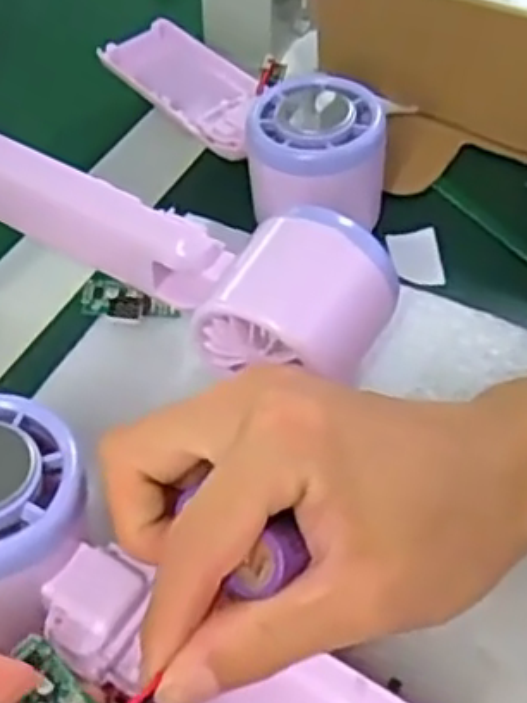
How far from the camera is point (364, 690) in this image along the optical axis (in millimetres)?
260

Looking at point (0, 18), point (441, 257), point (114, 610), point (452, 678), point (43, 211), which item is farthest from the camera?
point (0, 18)

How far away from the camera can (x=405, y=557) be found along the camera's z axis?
0.815ft

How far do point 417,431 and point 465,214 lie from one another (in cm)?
18.4

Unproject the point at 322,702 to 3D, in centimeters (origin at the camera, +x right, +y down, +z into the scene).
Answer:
(1.5, 9.0, 26.0)

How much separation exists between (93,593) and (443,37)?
0.288m

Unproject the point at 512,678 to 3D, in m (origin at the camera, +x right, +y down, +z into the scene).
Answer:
(0.070, 0.092, 0.289)

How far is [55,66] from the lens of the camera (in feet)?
2.155

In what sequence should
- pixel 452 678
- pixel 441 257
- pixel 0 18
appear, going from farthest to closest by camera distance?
pixel 0 18 > pixel 441 257 > pixel 452 678

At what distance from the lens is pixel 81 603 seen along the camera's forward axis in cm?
26.2

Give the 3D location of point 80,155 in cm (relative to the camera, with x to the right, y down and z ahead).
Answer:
(-13.5, -14.4, 68.8)

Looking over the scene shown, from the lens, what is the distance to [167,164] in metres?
0.456

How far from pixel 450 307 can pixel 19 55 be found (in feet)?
1.353

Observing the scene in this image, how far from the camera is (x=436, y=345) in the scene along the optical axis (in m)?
0.360

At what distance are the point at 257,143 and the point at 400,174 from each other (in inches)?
4.28

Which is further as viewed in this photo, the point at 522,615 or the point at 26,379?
the point at 26,379

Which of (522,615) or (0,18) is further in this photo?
(0,18)

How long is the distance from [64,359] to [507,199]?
0.209 meters

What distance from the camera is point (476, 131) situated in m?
0.451

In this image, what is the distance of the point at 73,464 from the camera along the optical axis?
0.269 m

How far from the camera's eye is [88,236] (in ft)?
1.144

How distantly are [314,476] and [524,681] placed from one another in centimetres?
9.7

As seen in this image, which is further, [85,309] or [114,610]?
[85,309]
